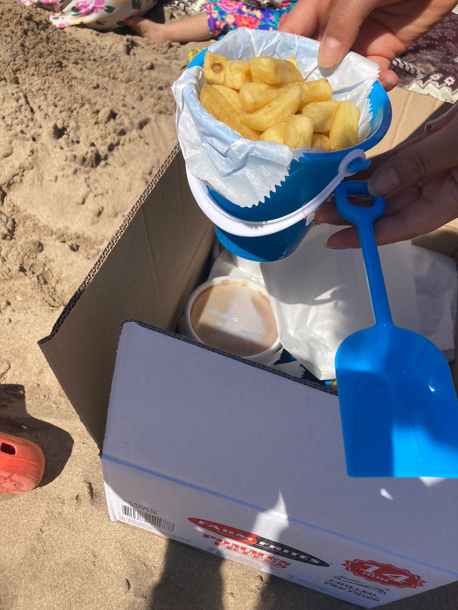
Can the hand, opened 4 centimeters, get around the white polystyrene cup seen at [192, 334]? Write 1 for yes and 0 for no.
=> 0
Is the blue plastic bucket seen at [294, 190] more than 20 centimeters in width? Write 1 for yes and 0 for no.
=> 0
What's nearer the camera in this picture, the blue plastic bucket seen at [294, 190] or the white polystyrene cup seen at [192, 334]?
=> blue plastic bucket
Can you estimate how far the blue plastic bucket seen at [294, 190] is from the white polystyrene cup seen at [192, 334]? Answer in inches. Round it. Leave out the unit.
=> 8
